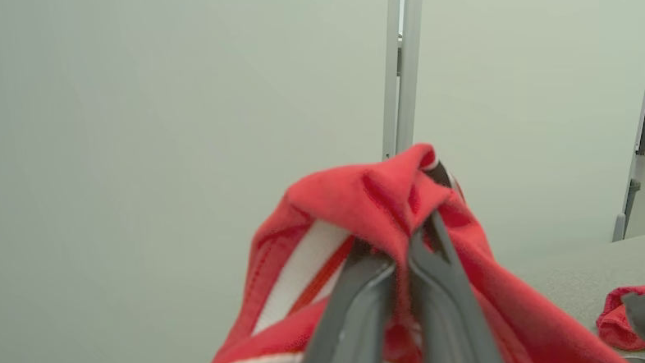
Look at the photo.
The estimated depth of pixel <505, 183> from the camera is 106 cm.
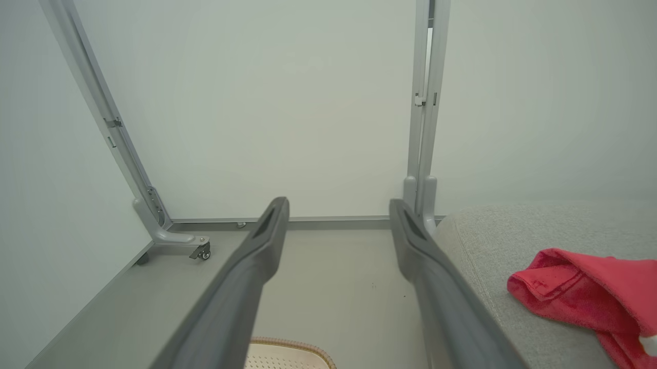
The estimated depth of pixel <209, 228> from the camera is 106 cm.
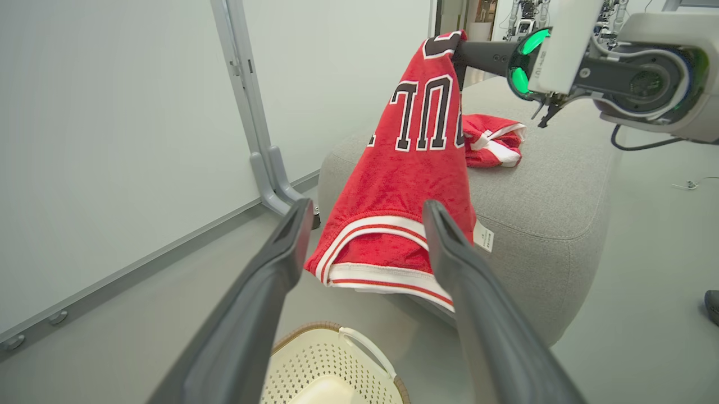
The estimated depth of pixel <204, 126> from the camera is 72 cm.
